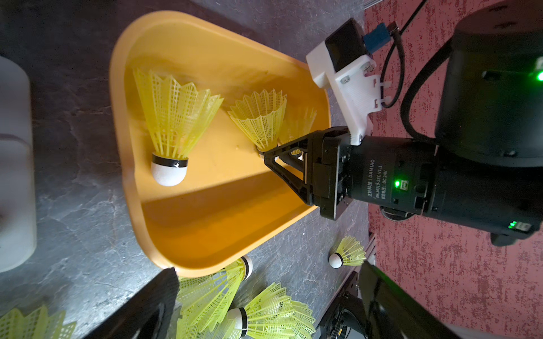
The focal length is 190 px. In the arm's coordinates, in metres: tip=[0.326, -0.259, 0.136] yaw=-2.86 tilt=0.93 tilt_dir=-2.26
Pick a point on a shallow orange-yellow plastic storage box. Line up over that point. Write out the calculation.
Shallow orange-yellow plastic storage box: at (200, 221)
Going straight down, the gripper lands at: (170, 226)
Error right in the picture: about 0.026 m
Error up in the picture: about 0.001 m
Picture right, in the arm's axes = (cos(yaw), sin(yaw)) = (cos(-2.86), sin(-2.86)) = (-0.961, -0.278)
Picture up, in the arm's axes = (-sin(yaw), cos(yaw)) = (0.278, -0.961)
Move = error right * picture right + error up * picture up = 0.026 * (-0.961, -0.278) + 0.001 * (0.278, -0.961) = (-0.025, -0.008) m
Target = tip + move = (0.326, -0.259) + (-0.025, -0.008) = (0.301, -0.267) m
Distance to move = sqrt((-0.025)^2 + (-0.008)^2) = 0.026 m
Lined up to begin with (within 0.02 m)? 0.026 >= 0.02, so no
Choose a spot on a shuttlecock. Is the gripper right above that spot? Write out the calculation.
Shuttlecock: at (349, 254)
Going straight down, the gripper lands at: (170, 226)
Error right in the picture: about 0.362 m
Error up in the picture: about -0.129 m
Picture right, in the arm's axes = (cos(yaw), sin(yaw)) = (cos(-2.86), sin(-2.86)) = (-0.961, -0.278)
Picture up, in the arm's axes = (-sin(yaw), cos(yaw)) = (0.278, -0.961)
Move = error right * picture right + error up * picture up = 0.362 * (-0.961, -0.278) + (-0.129) * (0.278, -0.961) = (-0.384, 0.023) m
Target = tip + move = (0.326, -0.259) + (-0.384, 0.023) = (-0.058, -0.236) m
Distance to move = sqrt((-0.384)^2 + 0.023^2) = 0.385 m
Lined up (within 0.02 m)? 0.385 >= 0.02, so no
